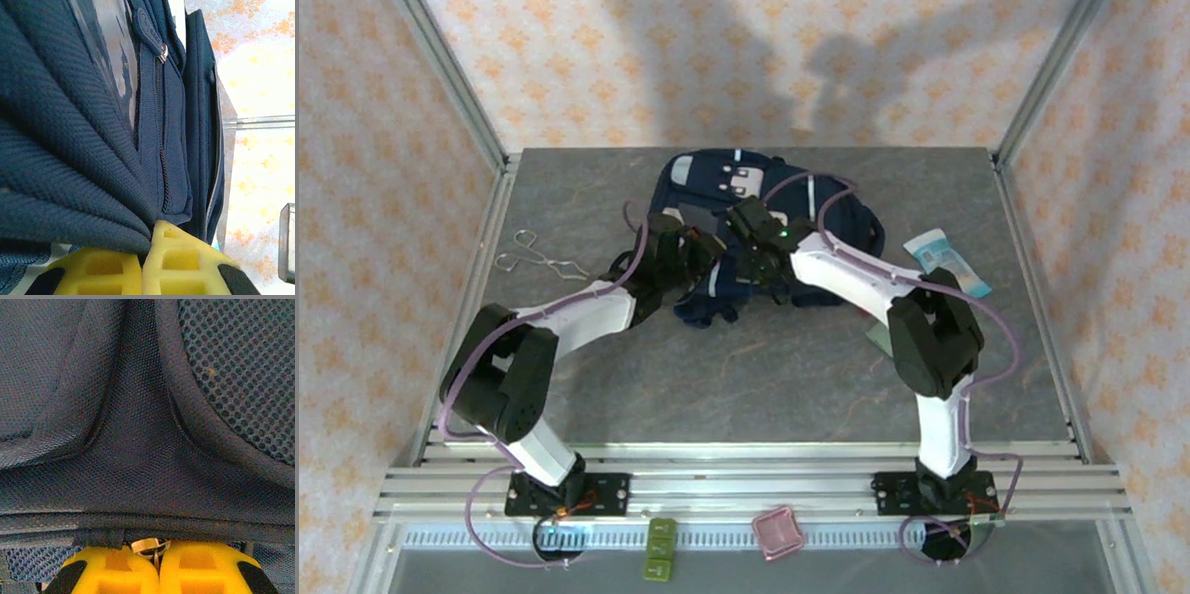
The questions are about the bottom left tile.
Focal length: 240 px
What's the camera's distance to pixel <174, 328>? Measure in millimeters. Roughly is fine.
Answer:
60
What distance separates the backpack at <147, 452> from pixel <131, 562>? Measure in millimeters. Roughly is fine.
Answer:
31
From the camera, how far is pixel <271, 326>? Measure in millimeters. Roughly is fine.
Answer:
62
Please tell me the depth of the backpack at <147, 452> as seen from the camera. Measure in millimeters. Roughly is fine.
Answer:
71
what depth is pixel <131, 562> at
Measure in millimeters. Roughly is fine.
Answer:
67
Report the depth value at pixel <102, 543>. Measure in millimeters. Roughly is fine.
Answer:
66
